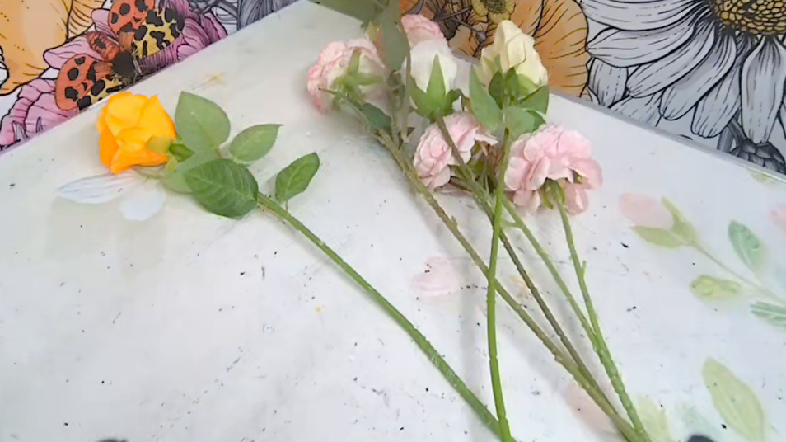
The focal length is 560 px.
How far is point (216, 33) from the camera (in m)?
0.669
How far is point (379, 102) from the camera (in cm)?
52.6
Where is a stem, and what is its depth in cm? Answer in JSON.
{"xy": [269, 204], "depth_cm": 42.9}
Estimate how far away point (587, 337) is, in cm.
37.6
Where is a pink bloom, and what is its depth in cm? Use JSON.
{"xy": [549, 152], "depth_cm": 43.6}
